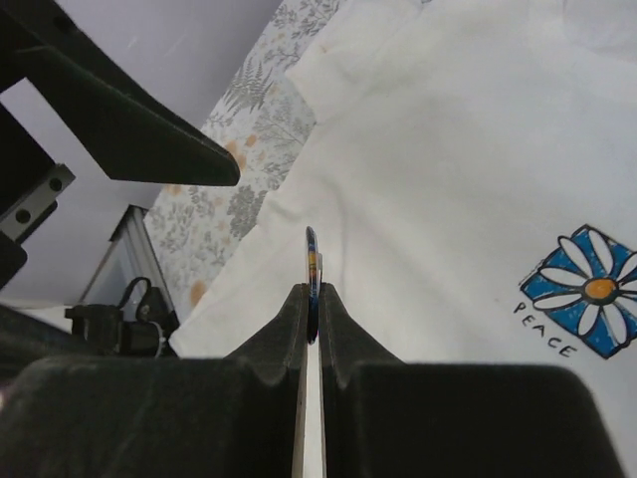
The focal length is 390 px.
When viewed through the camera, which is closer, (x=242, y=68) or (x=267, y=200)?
(x=267, y=200)

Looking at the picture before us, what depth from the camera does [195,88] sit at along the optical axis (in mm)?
702

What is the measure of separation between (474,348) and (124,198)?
0.708m

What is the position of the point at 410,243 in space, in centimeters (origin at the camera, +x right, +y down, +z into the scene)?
(8.7, 0.0, 37.0)

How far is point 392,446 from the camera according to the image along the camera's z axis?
0.098 feet

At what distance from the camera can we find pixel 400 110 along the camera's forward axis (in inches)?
16.43

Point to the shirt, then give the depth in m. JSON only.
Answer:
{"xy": [448, 149], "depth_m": 0.369}

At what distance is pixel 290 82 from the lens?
1.831ft

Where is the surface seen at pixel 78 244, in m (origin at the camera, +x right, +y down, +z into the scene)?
(-0.486, 0.002, 0.782)

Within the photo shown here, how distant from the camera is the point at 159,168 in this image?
0.558 ft

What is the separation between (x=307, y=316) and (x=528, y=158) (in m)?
0.288

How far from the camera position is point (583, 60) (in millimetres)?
310

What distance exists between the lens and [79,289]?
33.42 inches

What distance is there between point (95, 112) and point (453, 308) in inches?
11.36

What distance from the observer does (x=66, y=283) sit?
825mm

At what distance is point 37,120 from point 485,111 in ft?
2.157

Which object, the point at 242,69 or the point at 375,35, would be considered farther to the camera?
the point at 242,69
